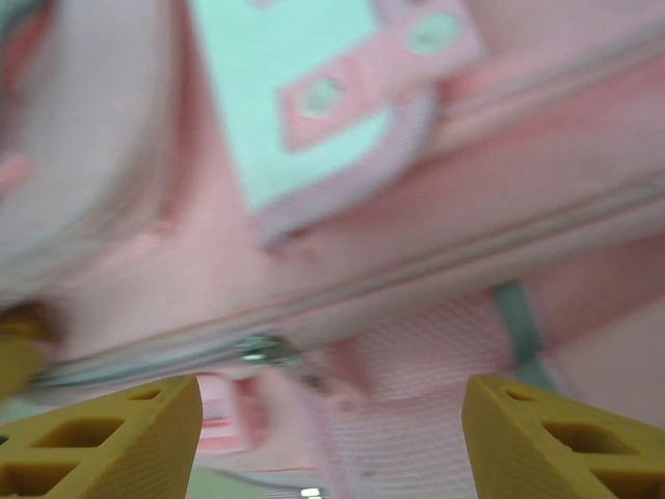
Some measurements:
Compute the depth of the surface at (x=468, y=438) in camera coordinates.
Close to 9 cm.

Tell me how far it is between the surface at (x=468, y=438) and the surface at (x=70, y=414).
Just about 8 cm.

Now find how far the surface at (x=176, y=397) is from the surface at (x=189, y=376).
I'd say 1 cm.

